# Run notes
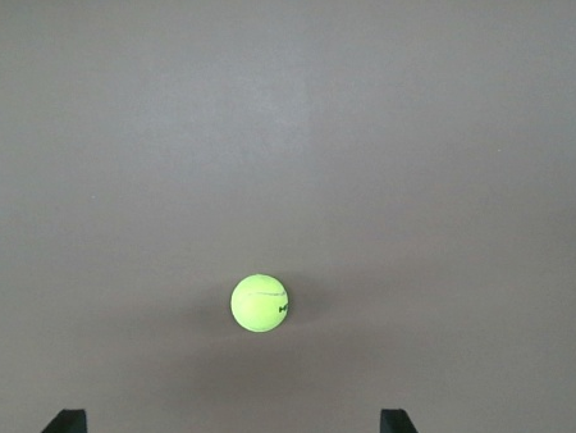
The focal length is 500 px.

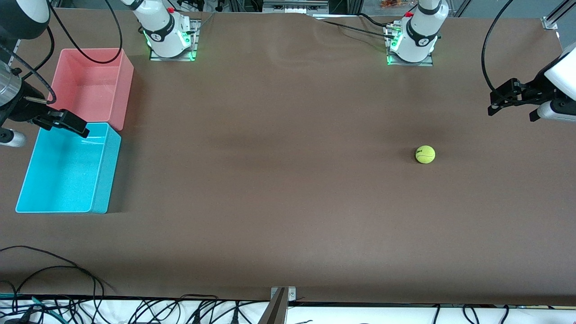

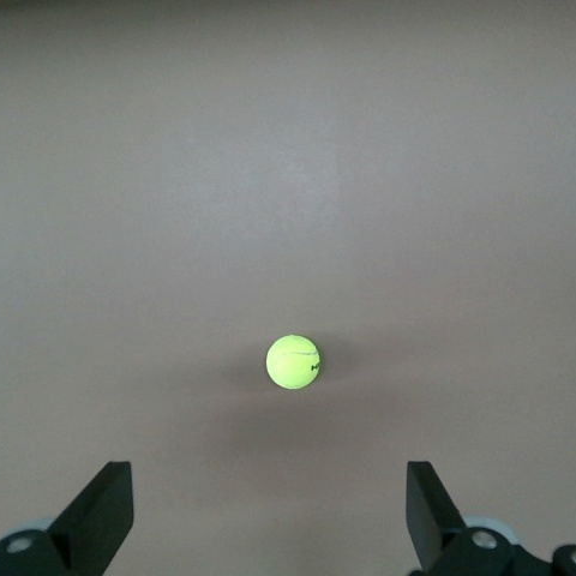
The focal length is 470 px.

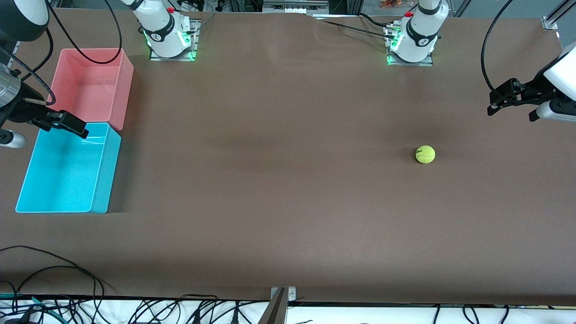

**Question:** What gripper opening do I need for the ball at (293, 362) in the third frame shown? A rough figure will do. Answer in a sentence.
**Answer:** I'd put it at 65 mm.

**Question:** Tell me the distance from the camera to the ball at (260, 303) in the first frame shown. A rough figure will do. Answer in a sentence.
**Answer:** Its depth is about 553 mm.

